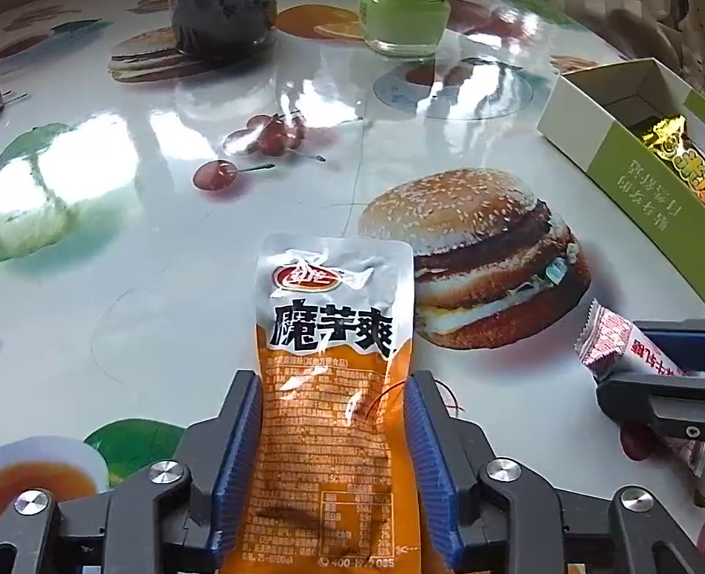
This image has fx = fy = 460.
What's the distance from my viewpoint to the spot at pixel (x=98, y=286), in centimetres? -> 14.5 cm.
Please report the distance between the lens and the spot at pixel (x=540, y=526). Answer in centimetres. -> 6.5 cm.
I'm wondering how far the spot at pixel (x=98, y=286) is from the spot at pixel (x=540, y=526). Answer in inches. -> 6.0 in.
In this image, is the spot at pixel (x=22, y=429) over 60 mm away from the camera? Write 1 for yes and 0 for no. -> 1
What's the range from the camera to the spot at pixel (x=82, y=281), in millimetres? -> 145 mm.
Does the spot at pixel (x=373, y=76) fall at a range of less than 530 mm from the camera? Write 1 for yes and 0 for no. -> 1
